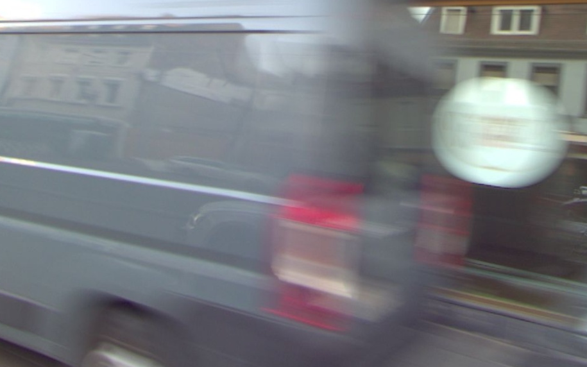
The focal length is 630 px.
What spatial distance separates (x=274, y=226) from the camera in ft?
8.47

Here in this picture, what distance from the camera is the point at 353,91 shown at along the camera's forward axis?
2.72 metres

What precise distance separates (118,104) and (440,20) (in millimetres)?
2097

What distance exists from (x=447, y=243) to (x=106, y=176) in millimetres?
2390

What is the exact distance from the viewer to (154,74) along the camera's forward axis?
116 inches

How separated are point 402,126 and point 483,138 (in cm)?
317

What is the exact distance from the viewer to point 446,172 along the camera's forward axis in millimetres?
4153

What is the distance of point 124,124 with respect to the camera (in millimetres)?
2983

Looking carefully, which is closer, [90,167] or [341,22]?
[341,22]

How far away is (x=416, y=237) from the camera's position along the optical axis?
3.64 meters

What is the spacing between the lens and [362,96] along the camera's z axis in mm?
2807

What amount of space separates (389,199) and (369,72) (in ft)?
2.16

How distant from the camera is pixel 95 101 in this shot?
310cm

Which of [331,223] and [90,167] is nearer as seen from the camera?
[331,223]

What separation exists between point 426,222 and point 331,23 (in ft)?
5.53

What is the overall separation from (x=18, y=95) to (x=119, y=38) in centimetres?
74

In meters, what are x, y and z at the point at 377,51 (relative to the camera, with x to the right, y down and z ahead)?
(0.40, -0.60, 2.97)

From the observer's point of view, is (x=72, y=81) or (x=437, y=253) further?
(x=437, y=253)

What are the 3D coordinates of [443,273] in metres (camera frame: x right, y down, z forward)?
(0.98, 0.57, 4.19)

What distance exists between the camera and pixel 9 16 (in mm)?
3462

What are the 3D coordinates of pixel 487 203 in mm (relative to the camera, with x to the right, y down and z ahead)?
(4236, 423, 13974)

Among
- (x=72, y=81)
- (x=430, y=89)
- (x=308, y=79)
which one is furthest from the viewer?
(x=430, y=89)

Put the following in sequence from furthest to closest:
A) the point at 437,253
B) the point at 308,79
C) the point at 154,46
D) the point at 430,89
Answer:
the point at 437,253, the point at 430,89, the point at 154,46, the point at 308,79
